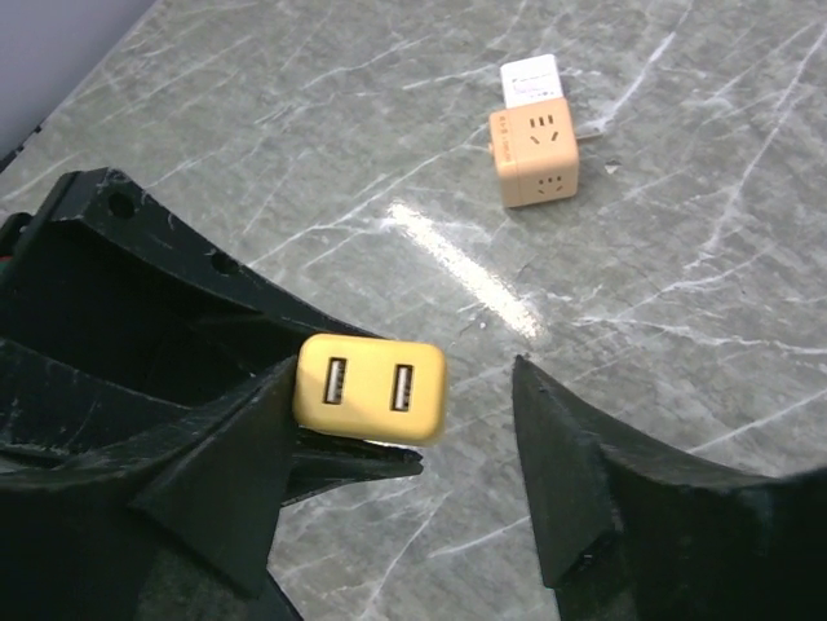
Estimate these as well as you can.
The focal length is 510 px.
**Question:** which way do i move the gripper sideways to get away from the charger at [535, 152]?
[1] left
[2] right
**Answer:** [1] left

**Question:** in the picture, is the yellow plug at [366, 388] down or up relative to the charger?
[1] up
[2] down
**Answer:** [2] down

**Question:** in the image, relative to the yellow plug, is the charger left or right?
[1] left
[2] right
**Answer:** [2] right

